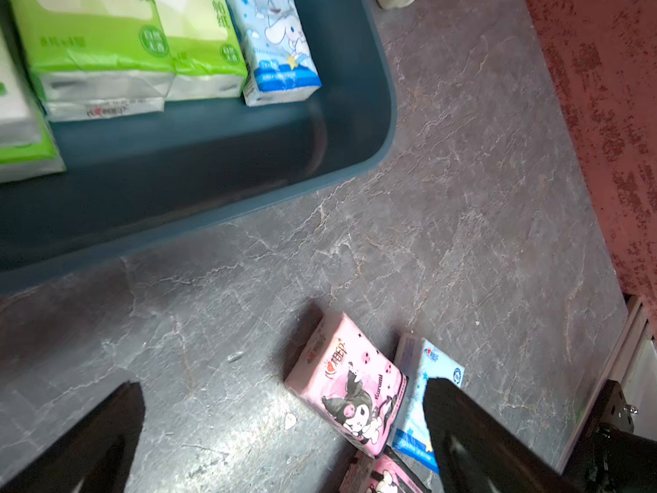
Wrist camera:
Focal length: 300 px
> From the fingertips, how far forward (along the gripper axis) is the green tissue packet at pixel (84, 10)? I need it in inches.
~2.8 inches
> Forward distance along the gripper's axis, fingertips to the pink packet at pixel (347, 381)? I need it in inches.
~2.4 inches
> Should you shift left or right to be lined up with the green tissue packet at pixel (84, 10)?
Left
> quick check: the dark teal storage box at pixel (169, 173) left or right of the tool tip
Left
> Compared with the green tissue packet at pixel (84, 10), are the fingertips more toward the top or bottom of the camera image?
Bottom
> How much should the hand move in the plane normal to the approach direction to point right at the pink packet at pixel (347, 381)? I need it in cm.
3.9 centimetres to the right; 7.3 centimetres down
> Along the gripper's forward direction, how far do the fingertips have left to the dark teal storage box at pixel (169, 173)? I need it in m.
~0.106 metres
